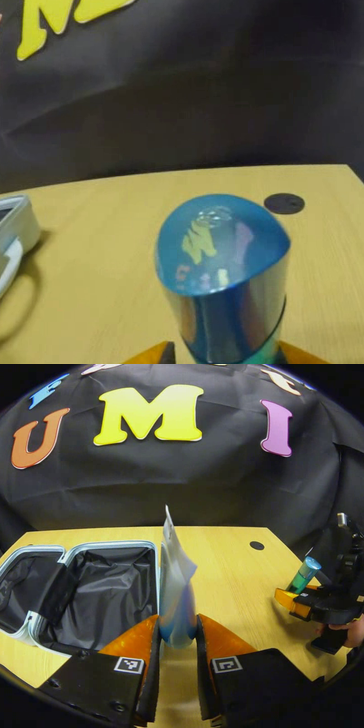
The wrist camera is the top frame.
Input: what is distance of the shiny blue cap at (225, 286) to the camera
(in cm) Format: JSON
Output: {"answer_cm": 5.7}
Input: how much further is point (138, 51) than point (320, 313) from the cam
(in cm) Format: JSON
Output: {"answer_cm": 26.4}
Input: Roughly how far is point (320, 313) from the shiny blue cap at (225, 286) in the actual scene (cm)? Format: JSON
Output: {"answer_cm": 19.0}
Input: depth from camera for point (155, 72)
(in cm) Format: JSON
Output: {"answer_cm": 46.2}
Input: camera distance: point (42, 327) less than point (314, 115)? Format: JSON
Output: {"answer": true}
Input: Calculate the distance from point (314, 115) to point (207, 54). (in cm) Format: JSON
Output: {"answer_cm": 20.8}
